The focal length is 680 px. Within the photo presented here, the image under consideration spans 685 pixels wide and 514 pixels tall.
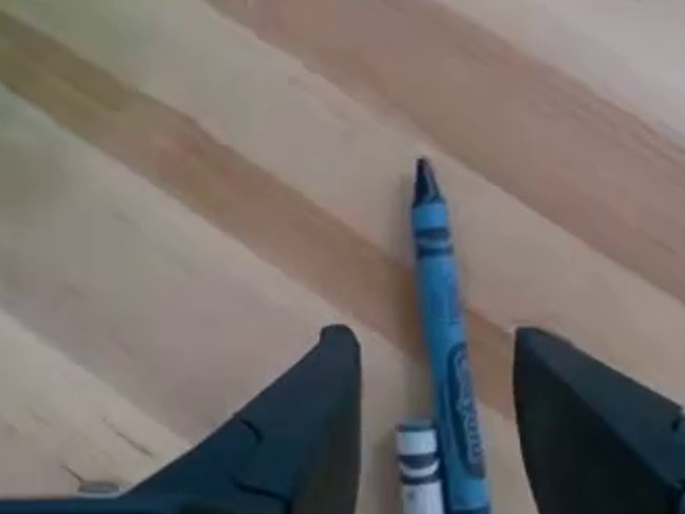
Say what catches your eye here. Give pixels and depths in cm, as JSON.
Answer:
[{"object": "blue crayon", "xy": [445, 356], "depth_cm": 14.9}]

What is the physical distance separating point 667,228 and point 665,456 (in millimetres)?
104

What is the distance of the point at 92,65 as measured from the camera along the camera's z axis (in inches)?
6.59

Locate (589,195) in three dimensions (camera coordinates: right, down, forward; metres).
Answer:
(0.058, -0.014, 0.156)

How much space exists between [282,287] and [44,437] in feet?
0.208

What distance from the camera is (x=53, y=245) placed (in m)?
0.163

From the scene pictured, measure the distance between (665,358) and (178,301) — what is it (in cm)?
11.2

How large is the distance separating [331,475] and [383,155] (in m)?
0.098

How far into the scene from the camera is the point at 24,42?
0.555ft

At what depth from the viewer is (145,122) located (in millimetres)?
165

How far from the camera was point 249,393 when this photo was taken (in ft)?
0.513

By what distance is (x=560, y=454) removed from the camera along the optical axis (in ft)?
0.274

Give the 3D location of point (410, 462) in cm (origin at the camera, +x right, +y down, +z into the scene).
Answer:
(1.5, 4.4, 14.5)

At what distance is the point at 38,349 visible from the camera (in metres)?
0.161

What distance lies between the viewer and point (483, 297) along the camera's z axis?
6.11 inches
